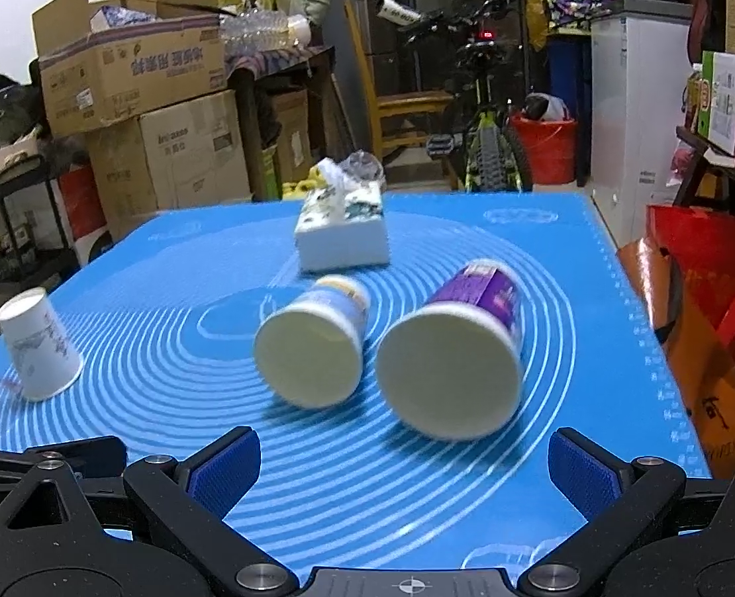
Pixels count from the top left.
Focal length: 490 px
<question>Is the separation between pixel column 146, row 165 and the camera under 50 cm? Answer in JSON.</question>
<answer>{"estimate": false}</answer>
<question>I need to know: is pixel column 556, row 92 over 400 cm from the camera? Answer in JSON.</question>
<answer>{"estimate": false}</answer>
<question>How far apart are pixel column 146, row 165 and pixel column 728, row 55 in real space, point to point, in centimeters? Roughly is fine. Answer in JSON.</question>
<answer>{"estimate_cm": 132}</answer>
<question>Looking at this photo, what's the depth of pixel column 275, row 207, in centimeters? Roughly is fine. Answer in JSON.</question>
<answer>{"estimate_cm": 73}</answer>
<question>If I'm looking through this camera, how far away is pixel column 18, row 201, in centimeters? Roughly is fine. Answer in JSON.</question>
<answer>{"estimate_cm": 119}</answer>
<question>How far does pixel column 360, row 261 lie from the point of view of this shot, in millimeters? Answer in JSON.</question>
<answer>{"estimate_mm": 494}</answer>
